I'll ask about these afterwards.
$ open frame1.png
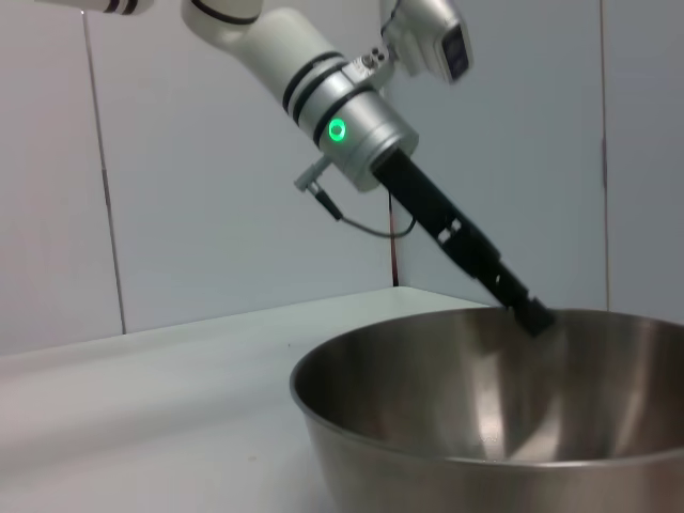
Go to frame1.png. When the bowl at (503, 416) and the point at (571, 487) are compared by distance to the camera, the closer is the point at (571, 487).
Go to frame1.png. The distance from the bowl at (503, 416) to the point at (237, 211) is 22 inches.
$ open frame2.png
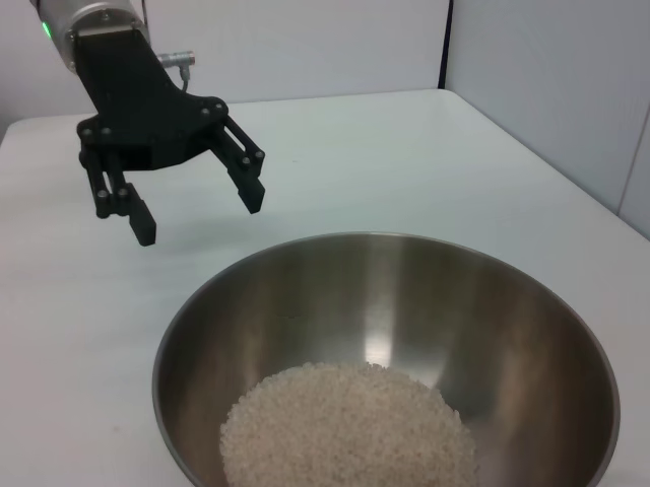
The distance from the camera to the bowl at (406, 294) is 16 inches.
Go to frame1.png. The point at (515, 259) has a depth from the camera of 31 inches.
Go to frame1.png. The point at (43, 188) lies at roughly 30 inches from the camera.
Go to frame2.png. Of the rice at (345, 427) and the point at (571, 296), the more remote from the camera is the point at (571, 296).
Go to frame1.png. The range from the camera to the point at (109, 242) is 32 inches.
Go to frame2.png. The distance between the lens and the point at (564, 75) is 26 inches.
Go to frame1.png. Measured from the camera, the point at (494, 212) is 31 inches away.
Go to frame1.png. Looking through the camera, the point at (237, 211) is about 34 inches away.
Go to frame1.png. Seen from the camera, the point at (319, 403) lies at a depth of 14 inches.
